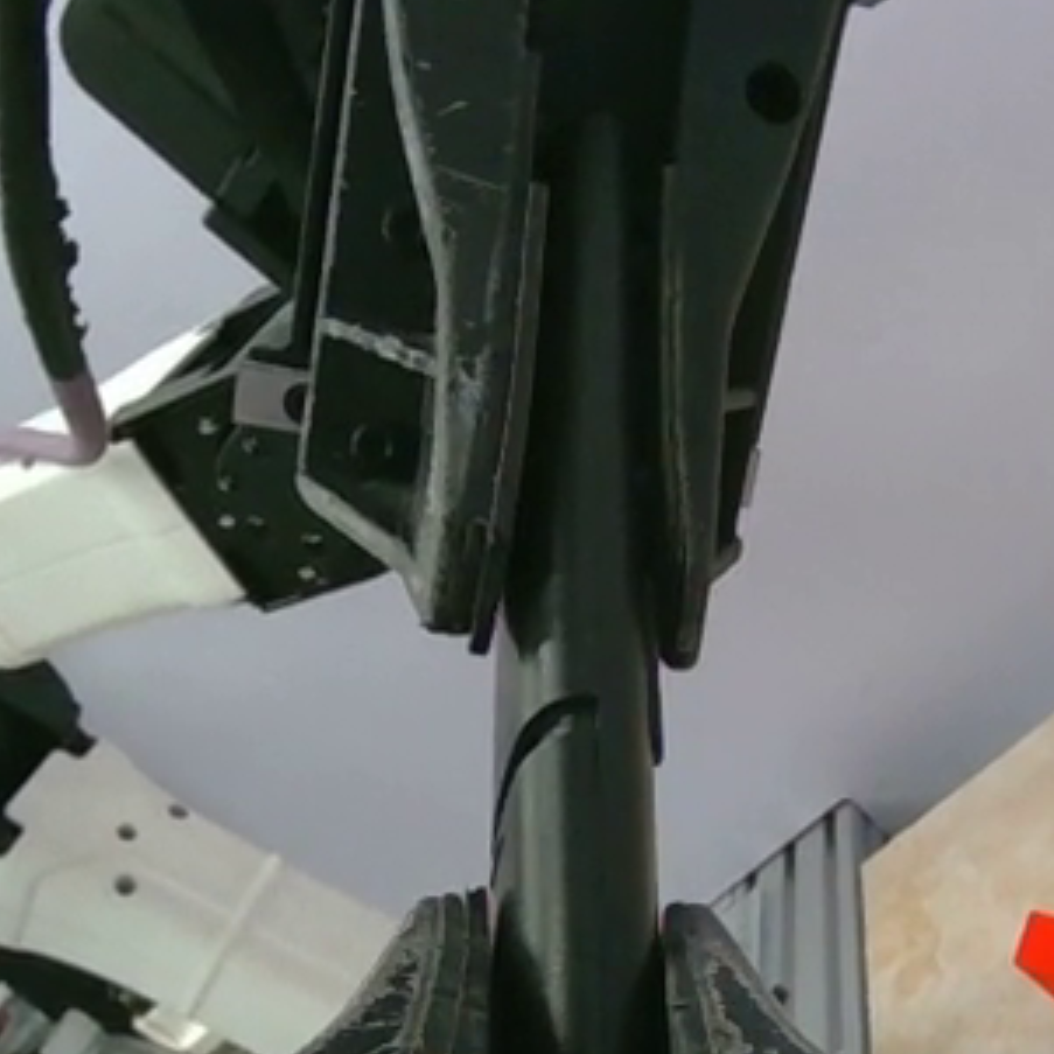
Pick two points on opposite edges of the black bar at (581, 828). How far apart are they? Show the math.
Real size: about 1.4 cm
Edges: (498, 828), (653, 828)
Apparent size = 653 - 498 = 155 px
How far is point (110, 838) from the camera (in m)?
0.517
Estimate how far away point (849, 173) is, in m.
0.668
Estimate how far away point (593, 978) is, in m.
0.126
